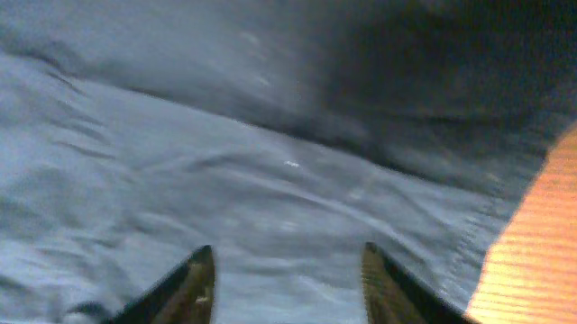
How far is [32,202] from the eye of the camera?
0.681 feet

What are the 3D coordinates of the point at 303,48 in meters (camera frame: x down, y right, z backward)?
(-0.053, 0.008, -0.138)

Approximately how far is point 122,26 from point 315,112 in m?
0.117

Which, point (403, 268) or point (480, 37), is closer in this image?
point (480, 37)

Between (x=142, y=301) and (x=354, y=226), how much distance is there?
0.111 metres

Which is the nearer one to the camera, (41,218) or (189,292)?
(189,292)

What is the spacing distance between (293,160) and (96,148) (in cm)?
12.7

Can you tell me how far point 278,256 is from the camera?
0.543 feet

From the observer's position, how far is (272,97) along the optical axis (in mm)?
146

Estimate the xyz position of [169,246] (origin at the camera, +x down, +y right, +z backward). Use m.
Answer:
(0.053, -0.072, -0.182)

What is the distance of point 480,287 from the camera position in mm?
141

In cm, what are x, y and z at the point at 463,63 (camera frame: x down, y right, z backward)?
(-4.1, 7.5, -12.2)

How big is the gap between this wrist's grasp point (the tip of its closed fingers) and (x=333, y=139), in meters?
0.070

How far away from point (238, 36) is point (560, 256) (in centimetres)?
18.0

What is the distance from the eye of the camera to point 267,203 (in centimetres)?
16.0

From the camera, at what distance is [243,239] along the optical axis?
168 mm

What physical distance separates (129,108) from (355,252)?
0.495 ft

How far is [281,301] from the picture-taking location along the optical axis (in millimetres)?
172

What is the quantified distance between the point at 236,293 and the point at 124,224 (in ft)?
0.279

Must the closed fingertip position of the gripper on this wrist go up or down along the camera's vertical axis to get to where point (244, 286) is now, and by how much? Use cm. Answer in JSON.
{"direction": "down", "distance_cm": 4.1}

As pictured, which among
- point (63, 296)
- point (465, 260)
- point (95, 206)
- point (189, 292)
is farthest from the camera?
point (63, 296)

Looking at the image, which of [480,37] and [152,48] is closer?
[480,37]

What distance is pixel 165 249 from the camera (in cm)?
18.4

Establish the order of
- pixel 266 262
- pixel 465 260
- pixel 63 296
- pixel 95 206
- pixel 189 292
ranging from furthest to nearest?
pixel 63 296 > pixel 95 206 > pixel 266 262 > pixel 465 260 > pixel 189 292

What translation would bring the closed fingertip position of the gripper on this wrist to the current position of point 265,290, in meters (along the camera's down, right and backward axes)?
(0.042, -0.012, -0.078)

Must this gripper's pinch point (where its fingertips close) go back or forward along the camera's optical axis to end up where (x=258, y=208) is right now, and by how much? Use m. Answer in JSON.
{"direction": "forward", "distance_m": 0.067}

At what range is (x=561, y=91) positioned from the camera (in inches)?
4.56
